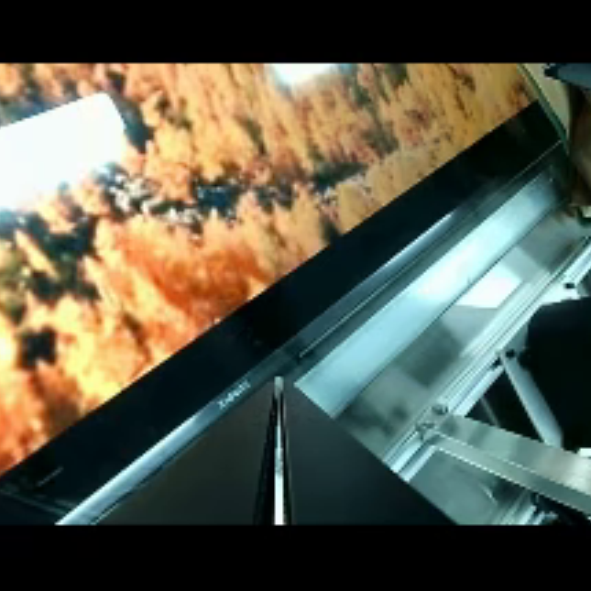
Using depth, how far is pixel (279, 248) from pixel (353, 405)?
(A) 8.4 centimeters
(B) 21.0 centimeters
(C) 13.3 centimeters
(C)
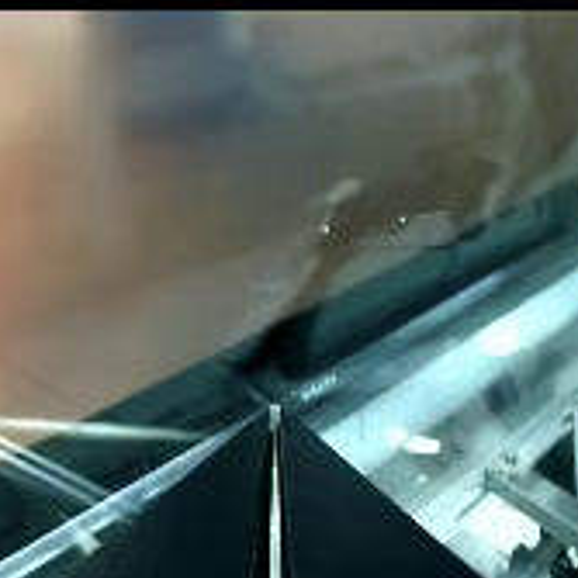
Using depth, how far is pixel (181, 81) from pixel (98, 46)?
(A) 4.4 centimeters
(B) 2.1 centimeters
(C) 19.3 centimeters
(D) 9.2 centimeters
(A)
